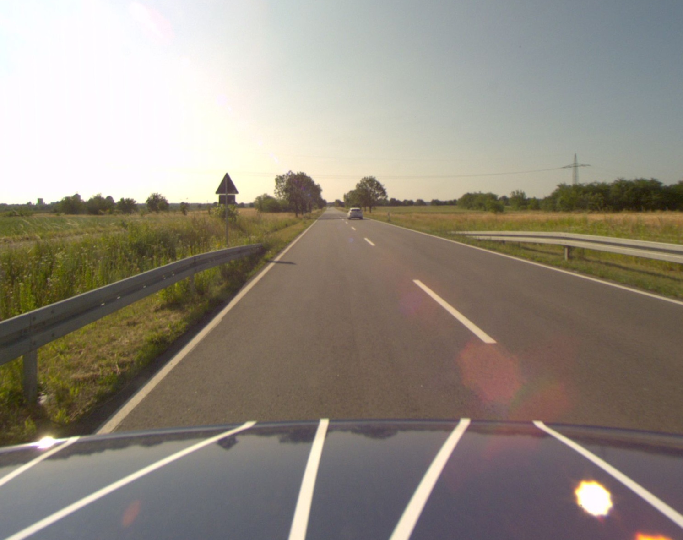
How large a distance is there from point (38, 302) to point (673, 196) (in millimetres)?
88388

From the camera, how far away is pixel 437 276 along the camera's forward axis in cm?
986

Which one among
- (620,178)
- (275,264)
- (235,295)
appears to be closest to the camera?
(235,295)

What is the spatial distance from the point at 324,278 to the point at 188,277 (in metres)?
3.50

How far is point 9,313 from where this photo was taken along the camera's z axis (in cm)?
591

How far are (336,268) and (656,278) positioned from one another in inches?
273

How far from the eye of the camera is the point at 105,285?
798cm

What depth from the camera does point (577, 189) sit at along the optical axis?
73.3m

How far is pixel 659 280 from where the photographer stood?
8.52 metres

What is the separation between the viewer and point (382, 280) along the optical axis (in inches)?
375

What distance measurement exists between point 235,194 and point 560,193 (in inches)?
3053

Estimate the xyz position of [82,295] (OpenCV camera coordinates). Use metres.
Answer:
(-4.67, 0.43, 7.42)

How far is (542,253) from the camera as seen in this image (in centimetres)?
1306

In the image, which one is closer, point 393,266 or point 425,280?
point 425,280

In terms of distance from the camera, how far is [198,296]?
7601 mm

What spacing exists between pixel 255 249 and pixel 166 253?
107 inches

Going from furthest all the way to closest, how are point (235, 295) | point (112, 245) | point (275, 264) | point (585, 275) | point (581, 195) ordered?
point (581, 195) → point (275, 264) → point (112, 245) → point (585, 275) → point (235, 295)

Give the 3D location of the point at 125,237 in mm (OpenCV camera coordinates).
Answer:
(-6019, -908, 11272)

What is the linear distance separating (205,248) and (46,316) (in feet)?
30.3

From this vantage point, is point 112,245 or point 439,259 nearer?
point 112,245

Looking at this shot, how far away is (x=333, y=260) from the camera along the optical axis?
13.1 metres

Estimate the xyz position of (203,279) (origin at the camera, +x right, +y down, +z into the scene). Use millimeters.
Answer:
(-2817, 178, 8425)

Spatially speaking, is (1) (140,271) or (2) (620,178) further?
(2) (620,178)
